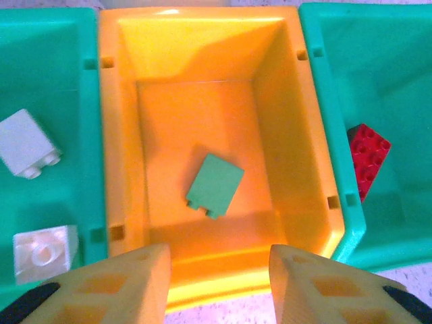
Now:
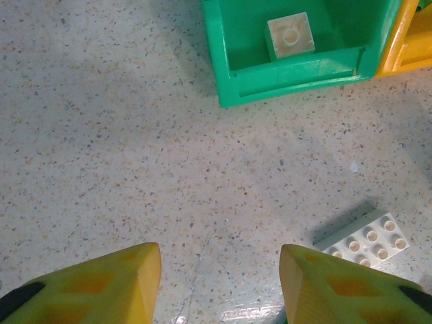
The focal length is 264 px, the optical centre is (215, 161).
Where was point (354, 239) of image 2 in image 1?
out of view
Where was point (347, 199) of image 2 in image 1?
out of view
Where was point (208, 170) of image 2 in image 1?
out of view
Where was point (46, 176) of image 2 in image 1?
out of view
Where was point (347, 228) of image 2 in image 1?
out of view
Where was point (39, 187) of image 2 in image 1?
out of view
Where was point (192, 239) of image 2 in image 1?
out of view
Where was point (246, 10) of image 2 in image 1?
[19, 198]
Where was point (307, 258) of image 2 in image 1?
on the gripper
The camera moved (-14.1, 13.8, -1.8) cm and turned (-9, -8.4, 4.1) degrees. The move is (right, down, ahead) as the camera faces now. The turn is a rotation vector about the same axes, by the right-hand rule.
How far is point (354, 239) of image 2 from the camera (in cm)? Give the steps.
Same point in image 1: out of view, so can't triangulate
Depth by eye ~ 20.7 cm
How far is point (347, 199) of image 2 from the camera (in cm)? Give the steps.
Same point in image 1: out of view, so can't triangulate
Depth by eye ~ 22.7 cm
